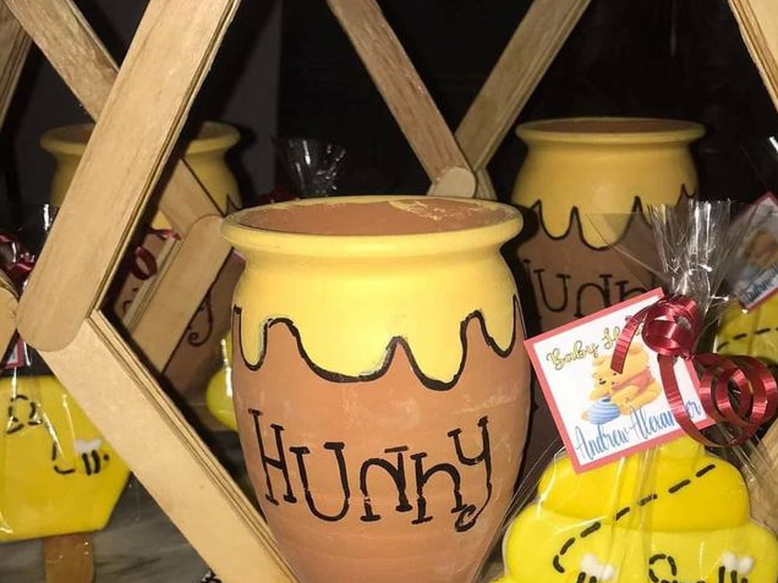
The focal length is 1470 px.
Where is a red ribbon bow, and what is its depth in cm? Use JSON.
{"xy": [713, 372], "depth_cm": 39.6}
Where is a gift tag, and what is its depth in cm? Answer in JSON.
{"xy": [606, 391], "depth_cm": 39.6}
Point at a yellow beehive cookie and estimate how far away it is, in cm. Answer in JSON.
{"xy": [639, 575], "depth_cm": 40.8}
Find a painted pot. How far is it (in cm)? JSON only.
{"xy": [382, 395], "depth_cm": 38.9}
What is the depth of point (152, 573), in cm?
53.8
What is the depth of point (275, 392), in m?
0.398
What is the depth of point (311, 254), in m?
0.379
